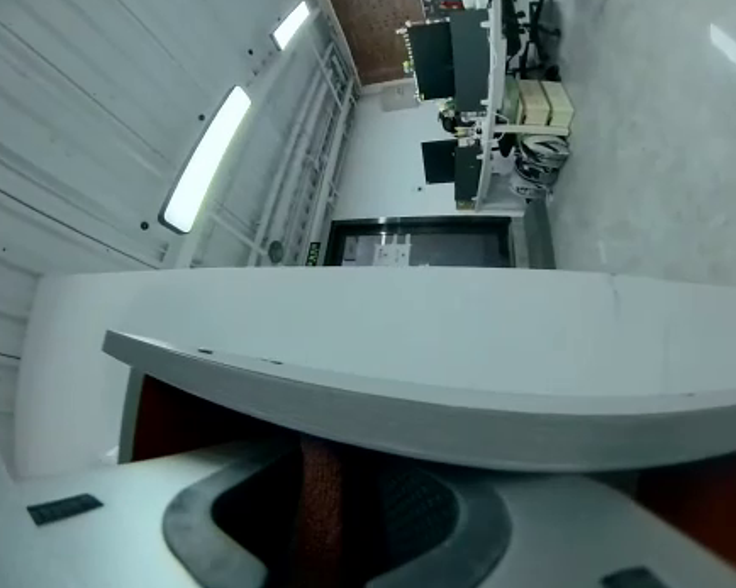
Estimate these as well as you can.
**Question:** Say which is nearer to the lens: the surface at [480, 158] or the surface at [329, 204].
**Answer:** The surface at [480, 158].

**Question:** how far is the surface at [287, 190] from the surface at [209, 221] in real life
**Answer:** 1.17 m.

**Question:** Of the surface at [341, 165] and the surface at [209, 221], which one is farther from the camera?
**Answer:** The surface at [341, 165].

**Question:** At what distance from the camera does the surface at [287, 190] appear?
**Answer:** 2.72 m.

